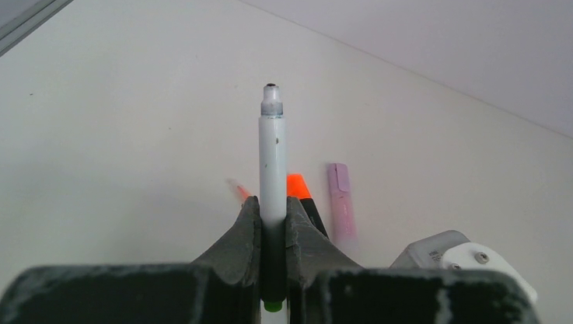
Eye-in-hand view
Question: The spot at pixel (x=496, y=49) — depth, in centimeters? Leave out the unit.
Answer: 63.5

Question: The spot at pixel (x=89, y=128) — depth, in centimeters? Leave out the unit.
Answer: 32.8

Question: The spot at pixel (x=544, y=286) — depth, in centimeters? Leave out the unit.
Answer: 42.7

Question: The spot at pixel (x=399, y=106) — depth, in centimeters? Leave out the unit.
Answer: 58.5

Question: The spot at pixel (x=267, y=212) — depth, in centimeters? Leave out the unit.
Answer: 11.0

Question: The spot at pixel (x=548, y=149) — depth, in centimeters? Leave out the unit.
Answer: 70.1

